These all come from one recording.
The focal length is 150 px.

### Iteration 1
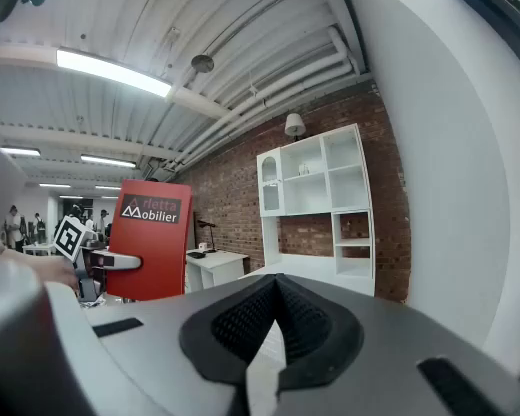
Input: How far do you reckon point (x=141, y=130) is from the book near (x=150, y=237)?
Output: 3.25 m
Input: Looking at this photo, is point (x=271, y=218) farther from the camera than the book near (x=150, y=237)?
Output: yes
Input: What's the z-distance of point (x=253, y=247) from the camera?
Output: 2.05 m

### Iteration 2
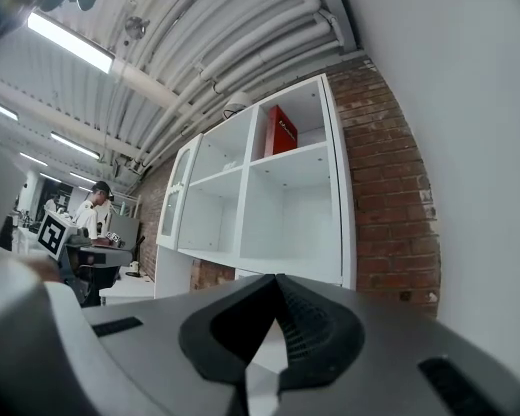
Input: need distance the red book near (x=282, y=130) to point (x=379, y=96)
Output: 0.59 m
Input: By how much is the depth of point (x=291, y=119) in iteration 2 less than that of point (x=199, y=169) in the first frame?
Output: 2.50 m
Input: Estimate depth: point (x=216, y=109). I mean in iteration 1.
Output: 1.89 m
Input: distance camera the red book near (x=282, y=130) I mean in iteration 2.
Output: 0.52 m
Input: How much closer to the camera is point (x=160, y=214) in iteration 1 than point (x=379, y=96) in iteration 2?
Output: 0.23 m
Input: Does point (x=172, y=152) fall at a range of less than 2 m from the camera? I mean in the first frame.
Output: no
